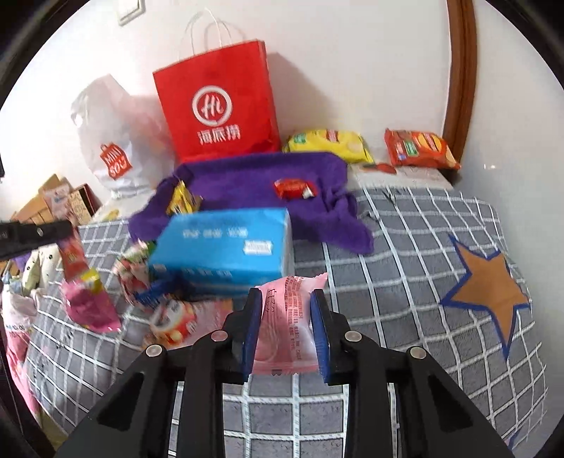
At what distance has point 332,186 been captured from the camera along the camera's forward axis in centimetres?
30.3

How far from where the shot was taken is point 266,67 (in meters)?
0.31

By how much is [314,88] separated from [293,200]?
0.30 metres

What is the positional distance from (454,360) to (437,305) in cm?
6.7

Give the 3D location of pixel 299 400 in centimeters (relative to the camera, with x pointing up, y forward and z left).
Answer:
(-13.4, 14.6, -1.1)

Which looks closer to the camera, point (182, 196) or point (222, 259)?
point (222, 259)

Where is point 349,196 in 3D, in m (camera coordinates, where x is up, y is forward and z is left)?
(0.059, 0.283, -0.086)

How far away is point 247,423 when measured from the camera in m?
0.14

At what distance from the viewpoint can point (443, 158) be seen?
0.39 m

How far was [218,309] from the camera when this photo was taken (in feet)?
0.64

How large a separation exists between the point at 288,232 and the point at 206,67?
346mm

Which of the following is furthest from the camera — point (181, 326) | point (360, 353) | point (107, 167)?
point (107, 167)

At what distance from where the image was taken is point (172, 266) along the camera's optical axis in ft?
0.67

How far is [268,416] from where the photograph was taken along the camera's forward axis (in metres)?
0.14

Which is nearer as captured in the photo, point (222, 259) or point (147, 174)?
point (222, 259)

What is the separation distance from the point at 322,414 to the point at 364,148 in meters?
0.47

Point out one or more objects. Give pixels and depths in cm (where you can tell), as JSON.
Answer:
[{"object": "pink packet", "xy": [287, 327], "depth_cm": 10.3}, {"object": "orange star", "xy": [490, 285]}, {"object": "yellow bag", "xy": [327, 144], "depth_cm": 41.7}]

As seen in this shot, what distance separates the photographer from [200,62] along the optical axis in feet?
0.90
